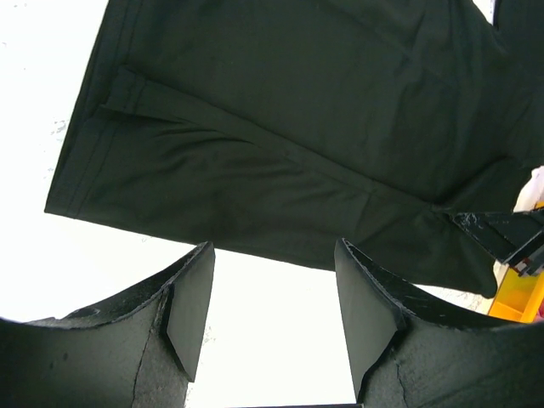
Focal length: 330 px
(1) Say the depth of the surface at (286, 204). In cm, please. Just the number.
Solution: 31.0
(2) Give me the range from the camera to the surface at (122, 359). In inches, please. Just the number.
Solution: 2.4
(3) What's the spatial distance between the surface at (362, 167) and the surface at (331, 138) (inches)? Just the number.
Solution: 2.1
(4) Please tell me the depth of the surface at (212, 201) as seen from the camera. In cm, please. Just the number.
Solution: 27.3
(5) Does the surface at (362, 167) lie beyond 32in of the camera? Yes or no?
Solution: No.
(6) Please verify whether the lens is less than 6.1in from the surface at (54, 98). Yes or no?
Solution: No.
